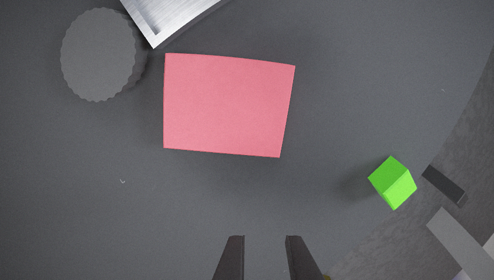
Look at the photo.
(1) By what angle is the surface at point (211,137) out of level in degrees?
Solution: 0
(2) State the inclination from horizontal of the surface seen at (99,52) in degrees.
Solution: 0
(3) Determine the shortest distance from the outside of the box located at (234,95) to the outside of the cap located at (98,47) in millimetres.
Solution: 15
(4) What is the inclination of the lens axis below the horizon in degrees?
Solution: 68
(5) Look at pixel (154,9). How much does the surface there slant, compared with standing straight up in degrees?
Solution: 90
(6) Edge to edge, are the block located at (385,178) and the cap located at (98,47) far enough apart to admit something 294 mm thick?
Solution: No.
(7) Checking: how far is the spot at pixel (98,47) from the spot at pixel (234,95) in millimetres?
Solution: 81
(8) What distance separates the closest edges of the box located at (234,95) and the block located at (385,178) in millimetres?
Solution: 80
